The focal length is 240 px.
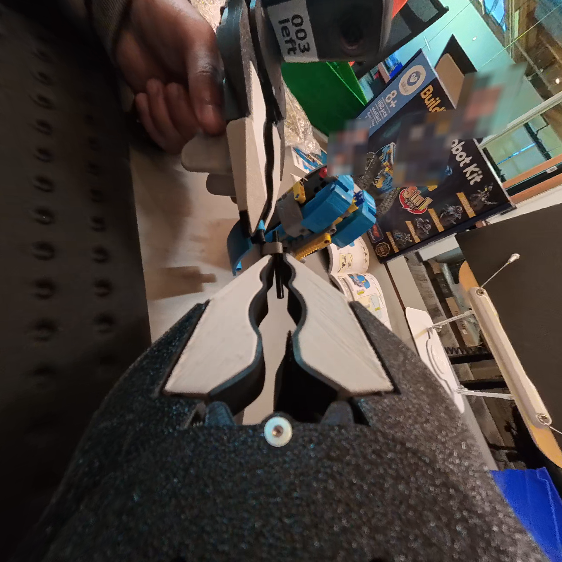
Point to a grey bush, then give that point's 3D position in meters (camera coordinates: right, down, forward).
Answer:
(271, 248), at (-0.006, -0.021, 0.151)

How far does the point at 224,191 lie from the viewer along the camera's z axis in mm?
183

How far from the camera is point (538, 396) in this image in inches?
13.24

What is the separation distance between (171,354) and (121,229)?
126 mm

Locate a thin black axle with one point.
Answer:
(278, 281)

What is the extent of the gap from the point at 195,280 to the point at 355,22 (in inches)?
8.43

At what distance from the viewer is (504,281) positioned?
0.40 metres

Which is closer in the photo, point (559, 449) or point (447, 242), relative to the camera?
point (559, 449)

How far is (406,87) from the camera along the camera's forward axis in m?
0.45

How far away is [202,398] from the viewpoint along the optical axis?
0.06 meters

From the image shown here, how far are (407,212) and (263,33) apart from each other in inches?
16.09

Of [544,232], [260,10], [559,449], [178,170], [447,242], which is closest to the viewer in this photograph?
[260,10]

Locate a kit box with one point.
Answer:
(441, 206)

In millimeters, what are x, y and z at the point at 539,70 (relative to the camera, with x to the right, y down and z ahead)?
(3649, -2972, 3327)

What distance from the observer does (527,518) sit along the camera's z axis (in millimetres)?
311

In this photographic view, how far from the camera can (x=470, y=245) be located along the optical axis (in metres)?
0.44

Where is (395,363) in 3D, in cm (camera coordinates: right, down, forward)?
(3.4, 2.5, 7.1)

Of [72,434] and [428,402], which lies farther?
[72,434]

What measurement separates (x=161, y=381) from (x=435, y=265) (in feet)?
14.66

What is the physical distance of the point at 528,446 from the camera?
1784 millimetres
